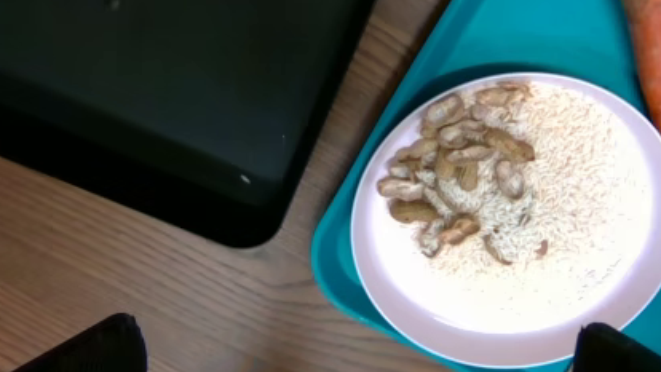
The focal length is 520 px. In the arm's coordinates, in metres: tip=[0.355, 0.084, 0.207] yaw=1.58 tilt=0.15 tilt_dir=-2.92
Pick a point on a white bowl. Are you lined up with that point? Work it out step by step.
White bowl: at (538, 347)
Where the gripper would land: (371, 105)
Offset right in the picture ≈ 0.108 m
Offset up in the picture ≈ -0.148 m
Picture right, in the arm's axes = (cos(yaw), sin(yaw)) = (cos(1.58), sin(1.58)) = (-0.009, 1.000)
Picture up, in the arm's axes = (-sin(yaw), cos(yaw)) = (-1.000, -0.009)
Move = offset right * picture right + offset up * picture up = 0.108 * (-0.009, 1.000) + (-0.148) * (-1.000, -0.009) = (0.147, 0.109) m
Target = tip + move = (0.355, 0.084) + (0.147, 0.109) = (0.502, 0.193) m
Length of the move = sqrt(0.147^2 + 0.109^2) = 0.183 m
Lined up (within 0.02 m)? 0.183 >= 0.02, so no
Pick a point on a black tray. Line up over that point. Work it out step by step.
Black tray: at (109, 15)
Where the gripper would land: (371, 105)
Offset right in the picture ≈ -0.146 m
Offset up in the picture ≈ 0.048 m
Picture right, in the arm's axes = (cos(yaw), sin(yaw)) = (cos(1.58), sin(1.58)) = (-0.009, 1.000)
Picture up, in the arm's axes = (-sin(yaw), cos(yaw)) = (-1.000, -0.009)
Move = offset right * picture right + offset up * picture up = -0.146 * (-0.009, 1.000) + 0.048 * (-1.000, -0.009) = (-0.047, -0.146) m
Target = tip + move = (0.355, 0.084) + (-0.047, -0.146) = (0.308, -0.062) m
Length of the move = sqrt((-0.047)^2 + (-0.146)^2) = 0.153 m
Lined up to begin with (within 0.02 m)? 0.153 >= 0.02, so no
